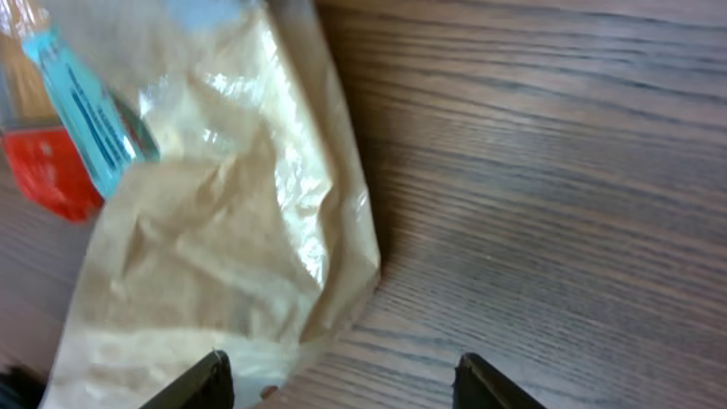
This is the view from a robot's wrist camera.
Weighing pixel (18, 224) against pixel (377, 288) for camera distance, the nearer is pixel (377, 288).
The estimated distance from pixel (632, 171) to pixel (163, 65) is 18.3 cm.
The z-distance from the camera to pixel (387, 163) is 22.0 cm.
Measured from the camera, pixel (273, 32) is 13.8 cm away.
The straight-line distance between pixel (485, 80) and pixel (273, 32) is 9.9 cm.
